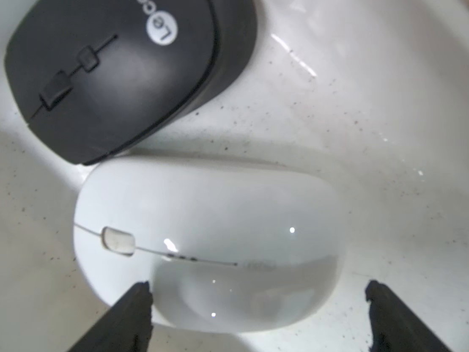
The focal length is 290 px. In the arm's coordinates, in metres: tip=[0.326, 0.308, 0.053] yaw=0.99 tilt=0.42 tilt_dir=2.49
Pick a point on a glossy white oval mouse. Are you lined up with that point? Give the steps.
Glossy white oval mouse: pixel (209, 224)
Spot straight below the gripper: (260, 292)
Error right in the image: about -0.018 m
Error up in the image: about 0.022 m
Image right, in the arm's axes = (cos(yaw), sin(yaw)) = (cos(0.99), sin(0.99)) = (0.549, 0.836)
Image up, in the arm's axes = (-sin(yaw), cos(yaw)) = (-0.836, 0.549)
Move = error right * image right + error up * image up = -0.018 * (0.549, 0.836) + 0.022 * (-0.836, 0.549) = (-0.028, -0.003) m
New position = tip + move = (0.326, 0.308) + (-0.028, -0.003) = (0.298, 0.305) m
Length of the move = sqrt((-0.028)^2 + (-0.003)^2) = 0.028 m
Lined up (within 0.02 m)? 0.028 >= 0.02, so no
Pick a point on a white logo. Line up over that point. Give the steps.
White logo: pixel (162, 28)
Spot straight below the gripper: (260, 292)
Error right in the image: about -0.034 m
Error up in the image: about 0.084 m
Image right, in the arm's axes = (cos(yaw), sin(yaw)) = (cos(0.99), sin(0.99)) = (0.549, 0.836)
Image up, in the arm's axes = (-sin(yaw), cos(yaw)) = (-0.836, 0.549)
Move = error right * image right + error up * image up = -0.034 * (0.549, 0.836) + 0.084 * (-0.836, 0.549) = (-0.089, 0.018) m
New position = tip + move = (0.326, 0.308) + (-0.089, 0.018) = (0.237, 0.326) m
Length of the move = sqrt((-0.089)^2 + 0.018^2) = 0.091 m
Lined up before the move (within 0.02 m)? 0.091 >= 0.02, so no
